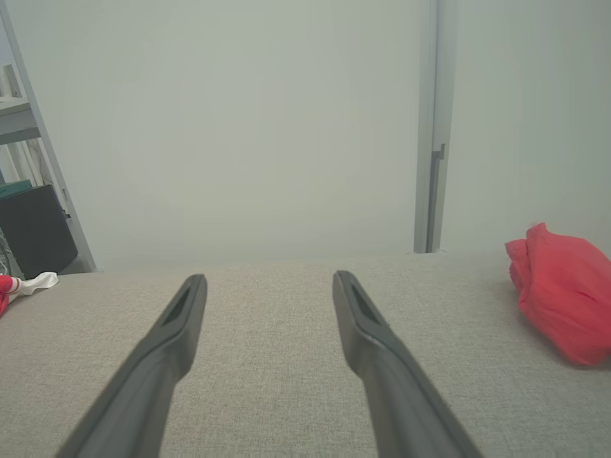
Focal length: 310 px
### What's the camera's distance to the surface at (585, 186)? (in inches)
29.8in.

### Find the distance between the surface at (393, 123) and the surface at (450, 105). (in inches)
4.6in.

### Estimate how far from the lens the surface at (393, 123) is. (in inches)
29.1in.

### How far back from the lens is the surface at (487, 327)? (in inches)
13.0in.

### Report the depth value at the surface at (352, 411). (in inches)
9.5in.

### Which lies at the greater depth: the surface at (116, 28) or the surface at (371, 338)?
The surface at (116, 28).

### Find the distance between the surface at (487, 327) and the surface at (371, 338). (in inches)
12.2in.

